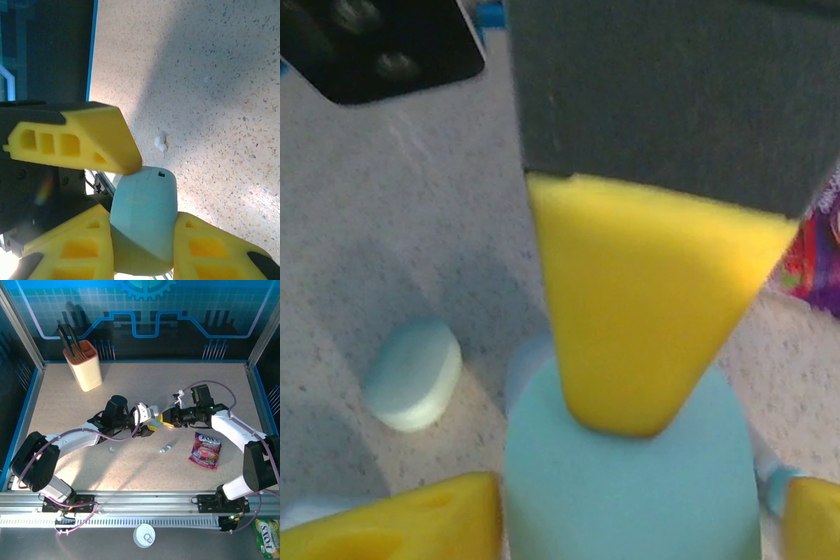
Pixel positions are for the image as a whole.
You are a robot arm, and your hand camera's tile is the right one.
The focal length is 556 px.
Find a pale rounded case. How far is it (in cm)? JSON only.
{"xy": [414, 374], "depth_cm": 27.4}
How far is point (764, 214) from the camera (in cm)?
5.7
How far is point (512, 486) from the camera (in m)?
0.086
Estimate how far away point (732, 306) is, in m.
0.067
